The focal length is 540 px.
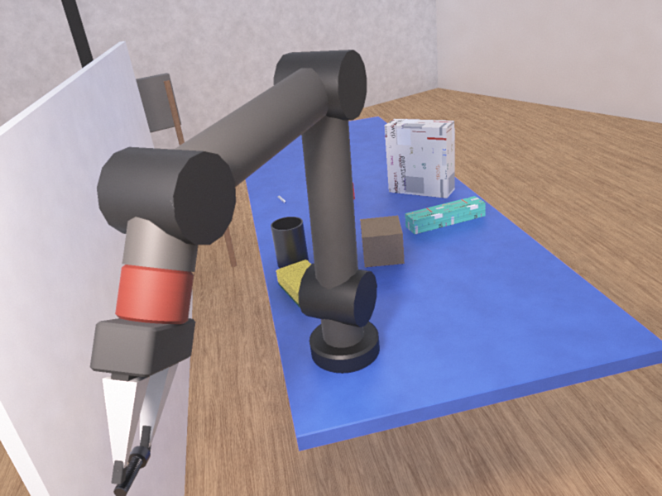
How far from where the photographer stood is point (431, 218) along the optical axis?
1.238 meters

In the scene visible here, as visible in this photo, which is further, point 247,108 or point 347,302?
point 347,302

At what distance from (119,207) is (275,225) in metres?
0.677

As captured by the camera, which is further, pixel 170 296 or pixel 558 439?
pixel 558 439

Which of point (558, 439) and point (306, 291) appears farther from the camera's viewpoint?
point (558, 439)

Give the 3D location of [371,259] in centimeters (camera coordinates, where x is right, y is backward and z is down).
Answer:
(8.5, -112.4, 2.3)

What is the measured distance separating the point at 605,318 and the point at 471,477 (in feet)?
2.285

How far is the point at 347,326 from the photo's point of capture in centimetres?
83.3

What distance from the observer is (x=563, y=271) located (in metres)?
1.037

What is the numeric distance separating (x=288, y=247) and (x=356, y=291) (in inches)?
14.66

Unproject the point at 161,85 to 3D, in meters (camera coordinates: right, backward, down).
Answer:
(-0.773, -2.477, -0.742)

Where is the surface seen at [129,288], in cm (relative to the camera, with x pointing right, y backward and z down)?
(-17.9, -48.1, 3.6)

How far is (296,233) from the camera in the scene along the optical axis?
112.3 cm

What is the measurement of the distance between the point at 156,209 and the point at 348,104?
0.318 m

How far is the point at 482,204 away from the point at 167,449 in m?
0.980

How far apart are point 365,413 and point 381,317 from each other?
0.763ft

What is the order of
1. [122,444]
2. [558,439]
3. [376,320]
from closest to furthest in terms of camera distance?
[122,444], [376,320], [558,439]

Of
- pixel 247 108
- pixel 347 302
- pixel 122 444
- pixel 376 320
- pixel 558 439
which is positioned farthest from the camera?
pixel 558 439

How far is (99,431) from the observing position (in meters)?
0.911

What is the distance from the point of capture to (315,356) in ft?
2.818

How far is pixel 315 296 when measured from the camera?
2.666 feet

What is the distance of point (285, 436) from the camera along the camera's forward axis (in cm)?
159.2

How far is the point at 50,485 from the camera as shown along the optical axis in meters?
0.699
